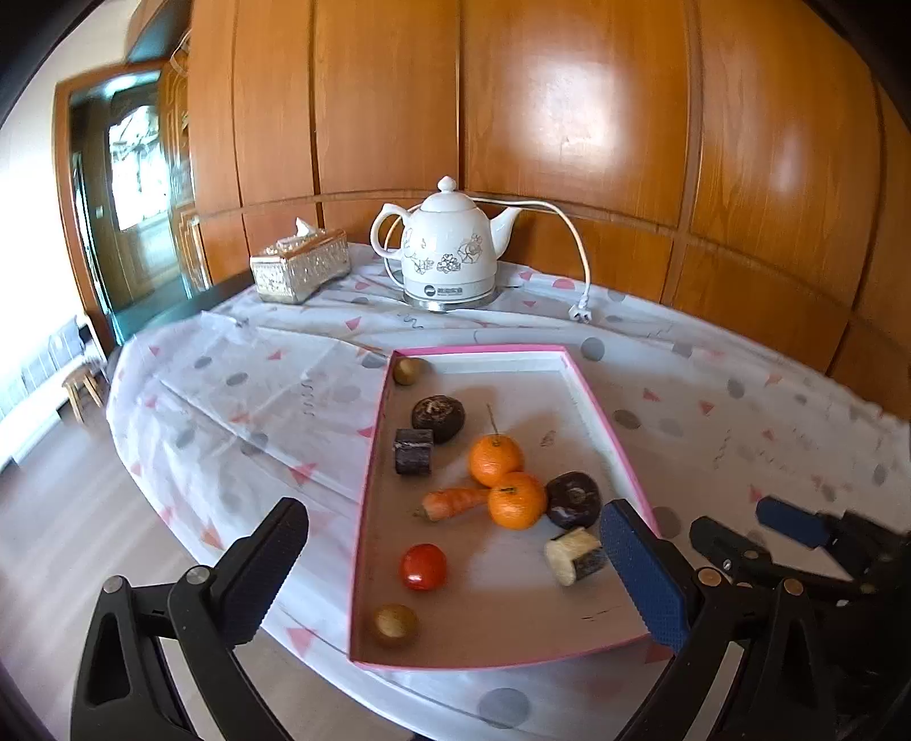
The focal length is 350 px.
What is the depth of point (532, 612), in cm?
18.1
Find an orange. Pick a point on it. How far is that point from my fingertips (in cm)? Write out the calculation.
Where the fingertips would meet: pixel (452, 488), depth ~ 13.1 cm
Orange: pixel (517, 503), depth ~ 21.1 cm
Ahead = object depth - fingertip depth = 21.1 - 13.1 = 8.0 cm
Right of the fingertips ~ 4.1 cm
Down from the fingertips ~ 3.2 cm
Straight-line distance = sqrt(ahead**2 + right**2 + down**2) = sqrt(8.0**2 + 4.1**2 + 3.2**2) = 9.5 cm
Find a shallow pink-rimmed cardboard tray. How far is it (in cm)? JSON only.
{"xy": [501, 611], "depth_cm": 18.2}
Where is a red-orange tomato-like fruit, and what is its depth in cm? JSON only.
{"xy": [422, 569], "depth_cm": 18.5}
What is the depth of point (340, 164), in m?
0.621
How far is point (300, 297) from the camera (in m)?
0.569
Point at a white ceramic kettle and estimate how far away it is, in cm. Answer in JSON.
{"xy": [450, 251], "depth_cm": 46.1}
